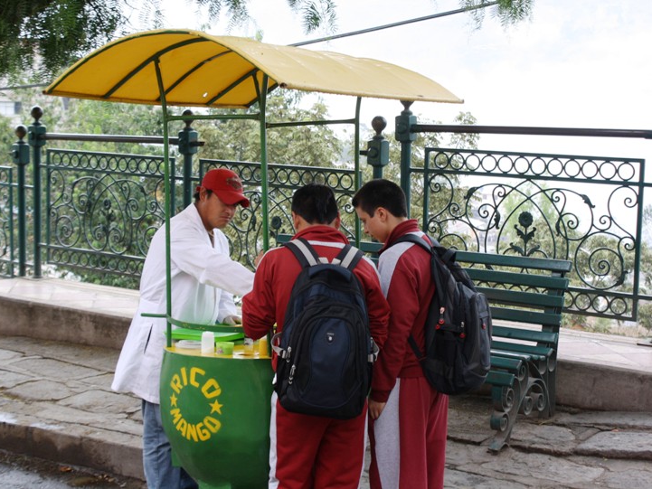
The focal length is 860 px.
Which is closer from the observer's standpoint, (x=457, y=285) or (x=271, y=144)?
(x=457, y=285)

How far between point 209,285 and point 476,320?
124 cm

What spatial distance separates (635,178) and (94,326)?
4660 millimetres

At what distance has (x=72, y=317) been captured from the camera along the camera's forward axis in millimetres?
7702

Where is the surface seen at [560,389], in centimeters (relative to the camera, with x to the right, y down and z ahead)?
(160, 99, 586)

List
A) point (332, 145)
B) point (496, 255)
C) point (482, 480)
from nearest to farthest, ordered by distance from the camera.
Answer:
1. point (482, 480)
2. point (496, 255)
3. point (332, 145)

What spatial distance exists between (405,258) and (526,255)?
3.14 meters

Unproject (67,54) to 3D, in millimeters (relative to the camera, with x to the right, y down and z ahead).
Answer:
(-1255, -921, 4153)

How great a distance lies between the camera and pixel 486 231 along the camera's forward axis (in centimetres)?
682

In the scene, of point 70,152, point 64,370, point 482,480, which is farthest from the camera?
point 70,152

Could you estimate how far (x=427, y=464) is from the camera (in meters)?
3.84

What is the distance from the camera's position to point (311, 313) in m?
3.25

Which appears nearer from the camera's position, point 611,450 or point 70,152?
point 611,450

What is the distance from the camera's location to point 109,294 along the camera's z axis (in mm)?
8503

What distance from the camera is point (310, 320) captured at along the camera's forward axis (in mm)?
3248

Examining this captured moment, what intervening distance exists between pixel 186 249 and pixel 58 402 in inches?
108

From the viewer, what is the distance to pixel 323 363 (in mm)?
3244

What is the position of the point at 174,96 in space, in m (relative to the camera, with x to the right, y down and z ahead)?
(-0.82, -0.80, 4.65)

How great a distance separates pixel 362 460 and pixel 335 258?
880 millimetres

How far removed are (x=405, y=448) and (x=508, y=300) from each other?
2.29m

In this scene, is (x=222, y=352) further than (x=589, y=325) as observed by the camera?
No

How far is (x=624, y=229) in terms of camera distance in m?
6.22

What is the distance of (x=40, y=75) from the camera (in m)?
4.17
